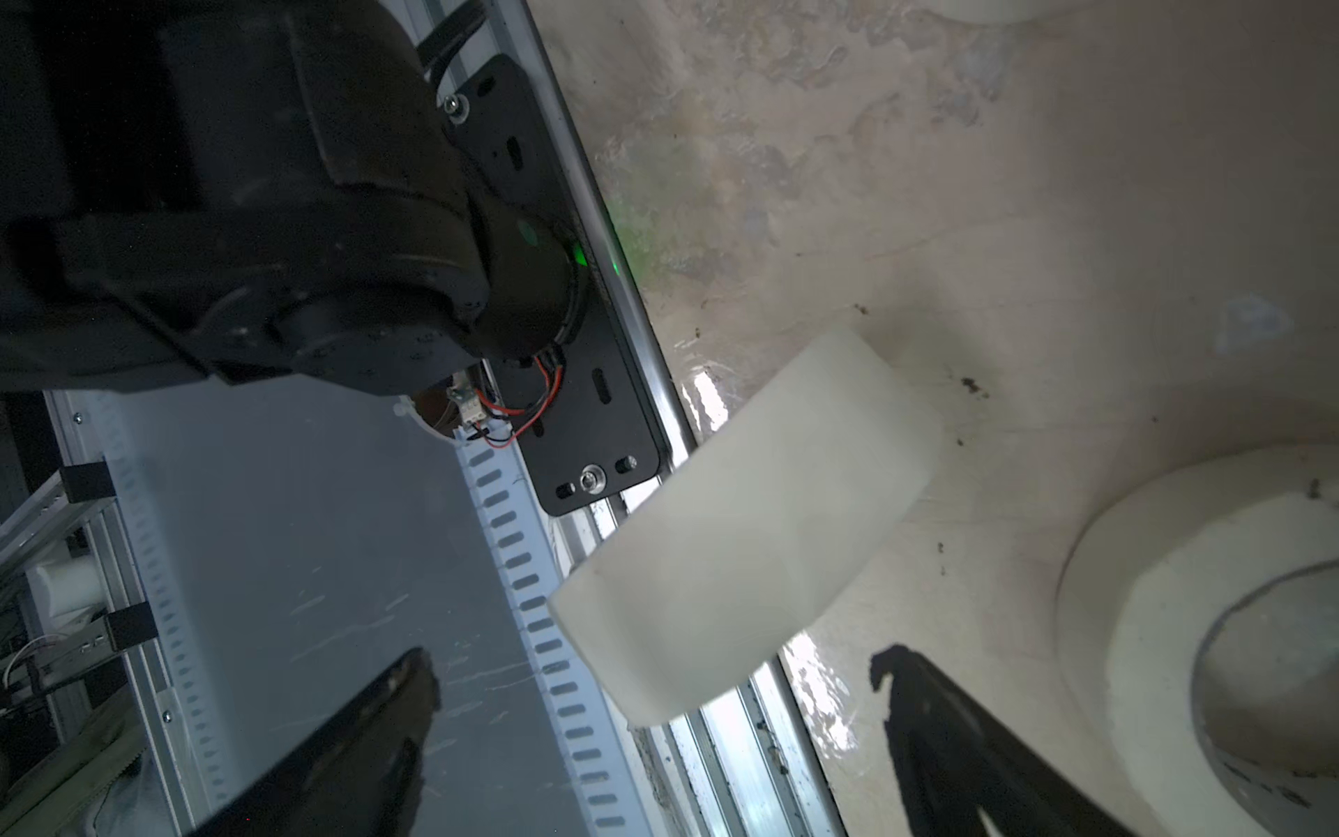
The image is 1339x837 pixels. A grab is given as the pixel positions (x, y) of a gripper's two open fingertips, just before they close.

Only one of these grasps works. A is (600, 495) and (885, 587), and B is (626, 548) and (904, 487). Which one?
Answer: A

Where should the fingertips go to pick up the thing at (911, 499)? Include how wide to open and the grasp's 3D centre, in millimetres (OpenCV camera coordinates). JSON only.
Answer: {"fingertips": [[669, 423], [835, 624]], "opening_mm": 59, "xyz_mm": [21, 24, 115]}

